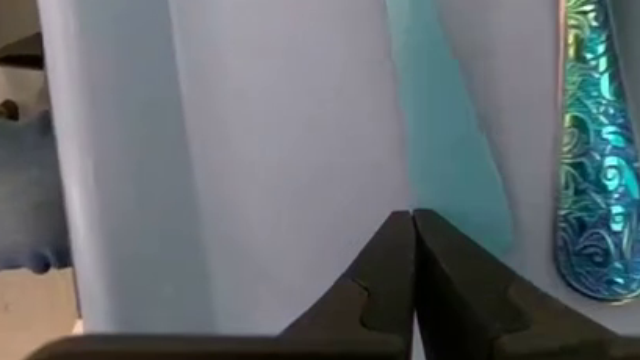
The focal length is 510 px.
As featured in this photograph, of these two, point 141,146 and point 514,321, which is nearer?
point 514,321

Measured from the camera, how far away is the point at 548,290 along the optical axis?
9.8 cm

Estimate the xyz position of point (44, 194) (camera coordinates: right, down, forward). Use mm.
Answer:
(-224, 11, 432)

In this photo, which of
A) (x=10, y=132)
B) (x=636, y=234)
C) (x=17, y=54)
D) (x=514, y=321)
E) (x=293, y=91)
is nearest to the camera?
(x=514, y=321)

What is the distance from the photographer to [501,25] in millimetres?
96

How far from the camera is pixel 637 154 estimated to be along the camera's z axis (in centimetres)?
8.8

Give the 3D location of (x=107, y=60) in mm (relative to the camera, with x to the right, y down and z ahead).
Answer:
(-50, -28, 122)

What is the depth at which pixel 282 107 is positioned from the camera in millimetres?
118

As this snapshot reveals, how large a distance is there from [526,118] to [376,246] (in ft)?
0.133

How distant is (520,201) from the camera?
0.321 feet

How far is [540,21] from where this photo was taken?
0.304 feet

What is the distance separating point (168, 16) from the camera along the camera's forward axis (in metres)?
0.127

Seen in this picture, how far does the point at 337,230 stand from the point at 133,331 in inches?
2.20

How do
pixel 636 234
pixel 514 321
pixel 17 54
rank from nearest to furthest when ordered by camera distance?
1. pixel 514 321
2. pixel 636 234
3. pixel 17 54

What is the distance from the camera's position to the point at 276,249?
124mm

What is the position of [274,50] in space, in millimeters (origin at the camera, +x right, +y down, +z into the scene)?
(-10, -30, 117)

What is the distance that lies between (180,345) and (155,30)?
10.7cm

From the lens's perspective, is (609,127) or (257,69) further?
(257,69)

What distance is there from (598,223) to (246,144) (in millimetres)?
78

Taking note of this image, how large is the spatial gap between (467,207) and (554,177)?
18 millimetres

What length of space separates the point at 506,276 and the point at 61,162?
0.102 metres

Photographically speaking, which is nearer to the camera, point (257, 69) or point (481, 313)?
point (481, 313)

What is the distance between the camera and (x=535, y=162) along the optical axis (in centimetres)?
9.6
